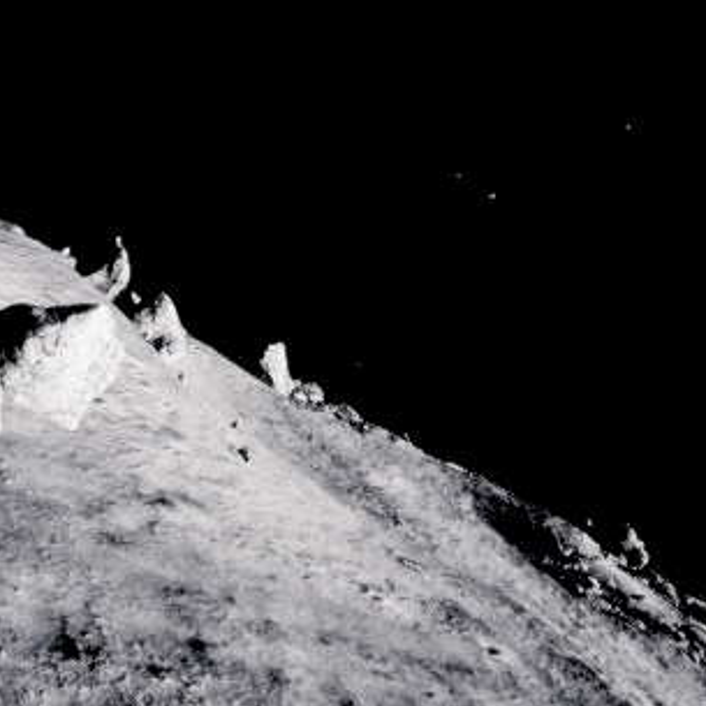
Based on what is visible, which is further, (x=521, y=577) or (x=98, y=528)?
(x=521, y=577)

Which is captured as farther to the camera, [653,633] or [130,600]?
[653,633]

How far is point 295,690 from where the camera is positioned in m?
9.36

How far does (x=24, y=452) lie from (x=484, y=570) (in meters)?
28.7

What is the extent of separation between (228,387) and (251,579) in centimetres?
3243

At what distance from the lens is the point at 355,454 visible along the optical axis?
48624 mm

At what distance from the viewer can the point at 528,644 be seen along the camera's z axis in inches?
930

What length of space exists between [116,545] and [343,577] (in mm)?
7703

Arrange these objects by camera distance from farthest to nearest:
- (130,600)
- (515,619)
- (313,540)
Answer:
(515,619), (313,540), (130,600)

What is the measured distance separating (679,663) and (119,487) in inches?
1456

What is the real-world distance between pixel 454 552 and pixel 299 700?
29.4 meters

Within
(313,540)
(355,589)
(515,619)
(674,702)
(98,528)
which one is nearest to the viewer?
(98,528)

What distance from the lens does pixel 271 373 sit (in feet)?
175

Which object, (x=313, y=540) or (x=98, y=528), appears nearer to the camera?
(x=98, y=528)

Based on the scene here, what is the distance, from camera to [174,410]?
21.6 meters

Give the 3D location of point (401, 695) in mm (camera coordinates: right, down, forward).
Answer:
(636, 5020, 11836)

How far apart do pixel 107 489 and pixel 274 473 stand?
1136 cm

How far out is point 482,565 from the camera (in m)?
38.2

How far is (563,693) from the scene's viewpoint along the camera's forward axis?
19.4 metres

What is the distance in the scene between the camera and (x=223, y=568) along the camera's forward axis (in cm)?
1305

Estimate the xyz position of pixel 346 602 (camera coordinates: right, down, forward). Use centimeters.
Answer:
(-25, 500, 1585)

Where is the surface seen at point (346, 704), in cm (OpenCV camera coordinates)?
(-16, 436, 995)
